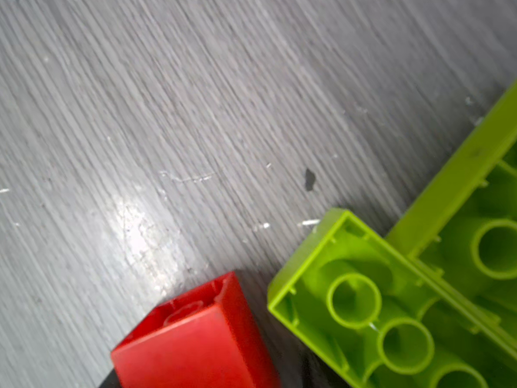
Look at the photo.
<question>In a horizontally flipped copy of this photo, which side of the red block seen at [194, 367] would the green lego seen at [403, 342] be on: right or left?</question>
<answer>left</answer>
<question>Trimming the picture from its right side, which would disappear sooner: the green lego seen at [403, 342] or the red block seen at [194, 367]?</question>
<answer>the green lego</answer>
